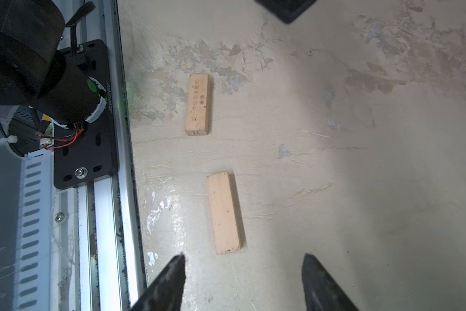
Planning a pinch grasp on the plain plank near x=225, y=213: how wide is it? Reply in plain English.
I'd put it at 25 mm.
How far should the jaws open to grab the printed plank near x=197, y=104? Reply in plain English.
It's about 29 mm across.
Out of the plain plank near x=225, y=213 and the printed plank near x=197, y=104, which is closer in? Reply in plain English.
The plain plank.
